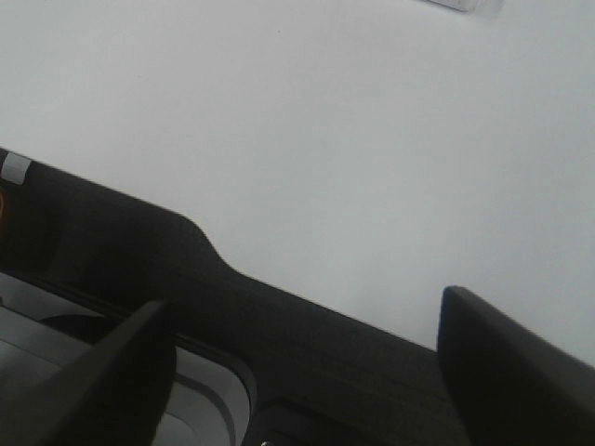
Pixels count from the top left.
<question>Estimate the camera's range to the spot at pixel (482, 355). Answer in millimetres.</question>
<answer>Around 96 mm</answer>
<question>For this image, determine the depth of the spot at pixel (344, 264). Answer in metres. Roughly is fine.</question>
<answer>Around 0.34 m</answer>
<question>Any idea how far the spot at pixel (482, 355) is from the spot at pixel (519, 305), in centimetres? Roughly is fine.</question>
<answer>Around 26 cm</answer>
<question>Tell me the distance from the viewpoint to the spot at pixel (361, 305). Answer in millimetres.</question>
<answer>Around 328 mm</answer>
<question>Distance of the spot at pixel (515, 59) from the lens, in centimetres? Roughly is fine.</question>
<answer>Around 37 cm</answer>
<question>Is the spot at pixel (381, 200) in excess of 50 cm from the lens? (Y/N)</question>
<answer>N</answer>
